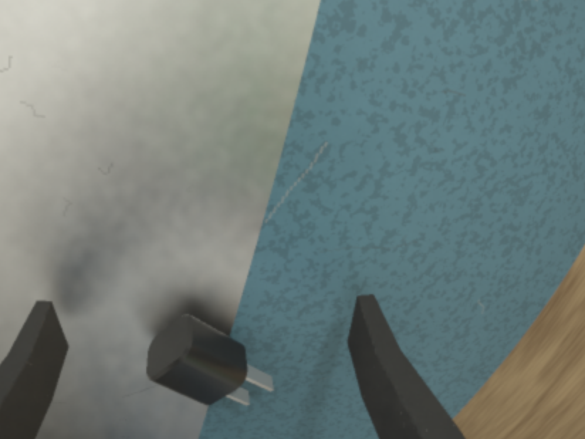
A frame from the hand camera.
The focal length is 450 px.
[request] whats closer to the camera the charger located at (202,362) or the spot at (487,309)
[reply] charger located at (202,362)
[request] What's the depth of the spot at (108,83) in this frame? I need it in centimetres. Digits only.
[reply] 9.9
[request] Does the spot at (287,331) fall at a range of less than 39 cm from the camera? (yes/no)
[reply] yes
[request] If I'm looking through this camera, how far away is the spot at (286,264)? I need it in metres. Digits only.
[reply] 0.143
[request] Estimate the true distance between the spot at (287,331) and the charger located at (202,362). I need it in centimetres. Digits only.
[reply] 3.8
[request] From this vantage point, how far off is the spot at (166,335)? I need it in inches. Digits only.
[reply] 5.7
